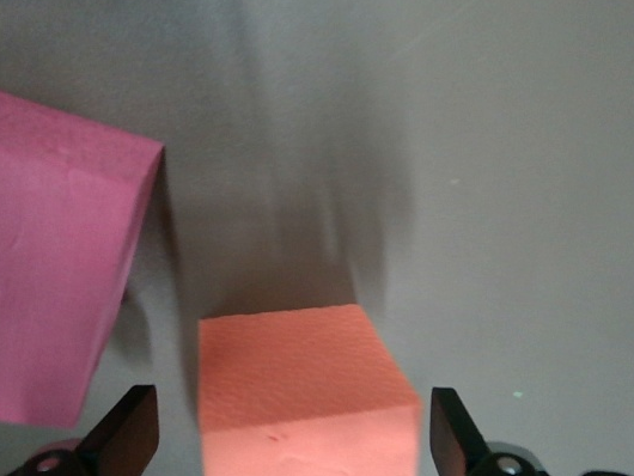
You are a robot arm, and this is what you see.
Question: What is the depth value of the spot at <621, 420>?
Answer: 23.8 cm

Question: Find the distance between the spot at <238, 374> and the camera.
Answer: 13.6 cm

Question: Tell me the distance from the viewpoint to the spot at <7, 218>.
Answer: 8.9 cm

